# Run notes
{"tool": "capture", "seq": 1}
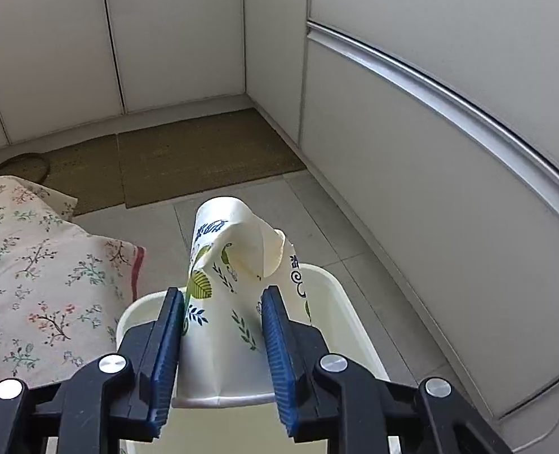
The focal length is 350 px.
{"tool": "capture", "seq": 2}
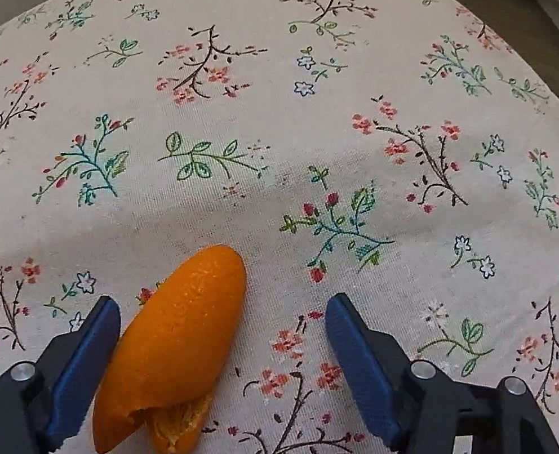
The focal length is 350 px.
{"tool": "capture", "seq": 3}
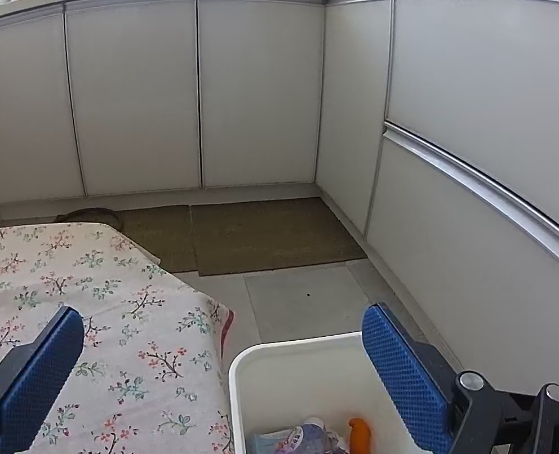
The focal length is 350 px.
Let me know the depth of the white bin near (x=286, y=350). around 384 mm
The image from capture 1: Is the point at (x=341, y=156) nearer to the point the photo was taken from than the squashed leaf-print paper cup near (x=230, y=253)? no
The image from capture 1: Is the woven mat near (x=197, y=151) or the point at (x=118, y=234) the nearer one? the point at (x=118, y=234)
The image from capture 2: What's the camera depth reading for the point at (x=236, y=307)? around 113 mm
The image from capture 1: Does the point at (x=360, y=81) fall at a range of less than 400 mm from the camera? no
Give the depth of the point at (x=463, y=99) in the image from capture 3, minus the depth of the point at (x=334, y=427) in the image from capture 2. 406 mm
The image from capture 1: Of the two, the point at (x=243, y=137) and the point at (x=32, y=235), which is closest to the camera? the point at (x=32, y=235)
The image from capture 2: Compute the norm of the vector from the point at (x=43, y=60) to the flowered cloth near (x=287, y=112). around 159 mm
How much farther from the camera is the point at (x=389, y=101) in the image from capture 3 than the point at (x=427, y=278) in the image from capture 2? 614 mm
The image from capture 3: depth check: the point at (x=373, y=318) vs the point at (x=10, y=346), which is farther the point at (x=10, y=346)
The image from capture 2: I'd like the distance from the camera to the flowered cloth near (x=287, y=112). around 144 mm
